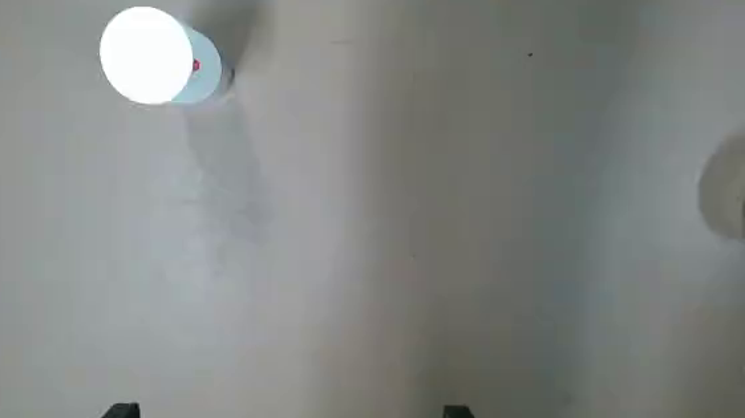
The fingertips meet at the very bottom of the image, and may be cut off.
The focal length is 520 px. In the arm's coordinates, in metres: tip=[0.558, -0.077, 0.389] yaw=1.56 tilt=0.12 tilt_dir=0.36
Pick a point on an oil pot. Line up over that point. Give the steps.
Oil pot: at (149, 56)
Where the gripper would land: (303, 204)
Gap right in the image ≈ -0.094 m
Gap up in the image ≈ 0.126 m
Image right, in the arm's axes = (cos(yaw), sin(yaw)) = (cos(1.56), sin(1.56)) = (0.011, 1.000)
Image up, in the arm's axes = (-sin(yaw), cos(yaw)) = (-1.000, 0.011)
Move = gap right · image right + gap up · image up = -0.094 · (0.011, 1.000) + 0.126 · (-1.000, 0.011) = (-0.127, -0.093) m
New position = tip + move = (0.558, -0.077) + (-0.127, -0.093) = (0.431, -0.170) m
Distance to move = √((-0.127)² + (-0.093)²) = 0.157 m
Lined up before moving (within 0.02 m)? 0.157 ≥ 0.02, so no
